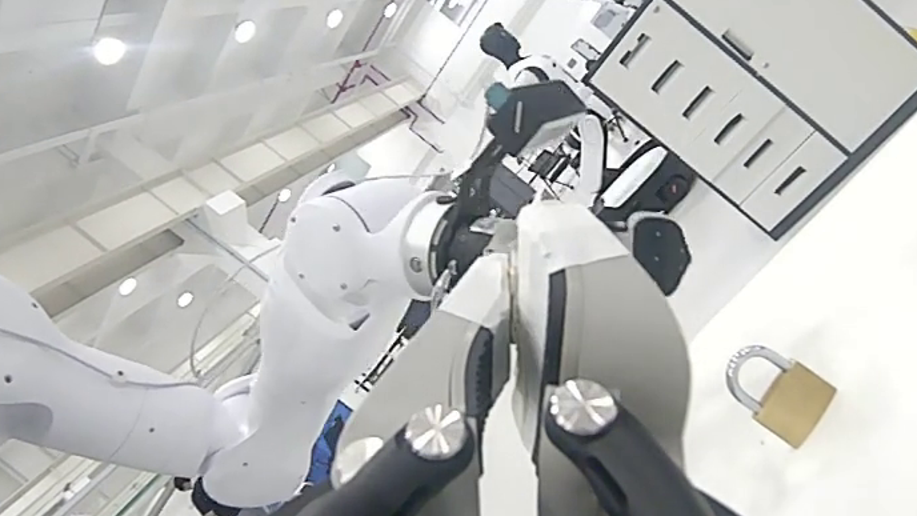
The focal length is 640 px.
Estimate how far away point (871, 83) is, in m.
2.252
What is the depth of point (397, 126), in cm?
632.3
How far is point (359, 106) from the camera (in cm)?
630.6
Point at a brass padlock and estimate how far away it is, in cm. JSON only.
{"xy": [796, 400], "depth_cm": 38.4}
